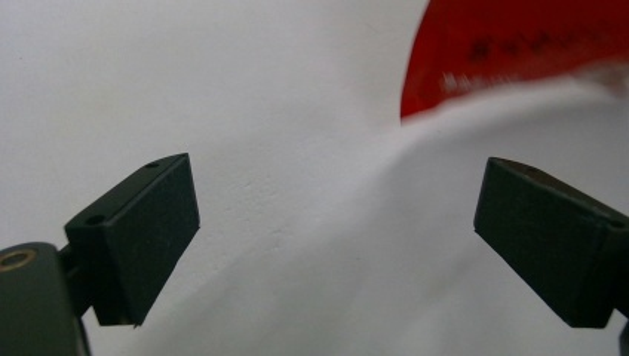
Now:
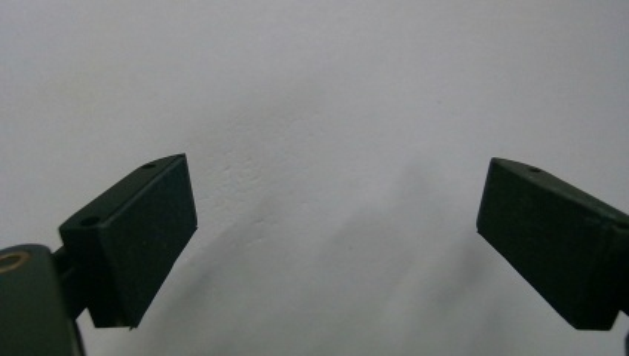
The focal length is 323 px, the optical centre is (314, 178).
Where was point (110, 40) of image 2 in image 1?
[146, 68]
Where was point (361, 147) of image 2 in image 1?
[369, 169]
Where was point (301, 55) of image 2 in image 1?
[316, 86]
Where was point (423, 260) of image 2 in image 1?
[425, 271]
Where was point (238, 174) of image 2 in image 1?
[258, 189]
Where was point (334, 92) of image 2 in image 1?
[345, 119]
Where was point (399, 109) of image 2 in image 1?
[404, 135]
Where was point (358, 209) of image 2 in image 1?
[366, 224]
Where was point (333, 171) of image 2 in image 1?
[344, 189]
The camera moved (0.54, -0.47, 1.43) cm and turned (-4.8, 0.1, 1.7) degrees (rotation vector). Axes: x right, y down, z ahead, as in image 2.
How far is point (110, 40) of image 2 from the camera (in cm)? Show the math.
Same point in image 1: (146, 68)
Lens distortion: small
Corrected for the turn = (146, 68) rotated by (4.8, -0.1, -1.7) degrees = (136, 42)
Disparity in x = 136 - 110 = 26 px
Pixels from centre = 136 - 314 = -178 px
Depth = (focal length * move right - pixels from centre * move ahead) / disparity = (323 * 0.54 - (-178) * 1.43) / 26 = (174.42 - (-254.54)) / 26 = 428.96 / 26 = 16.5 cm
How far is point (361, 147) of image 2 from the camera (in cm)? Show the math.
Same point in image 1: (369, 169)
Lens distortion: small
Corrected for the turn = (369, 169) rotated by (4.8, -0.1, -1.7) degrees = (368, 140)
Disparity in x = 368 - 361 = 7 px, too small to triangulate
Depth: about 13.9 cm
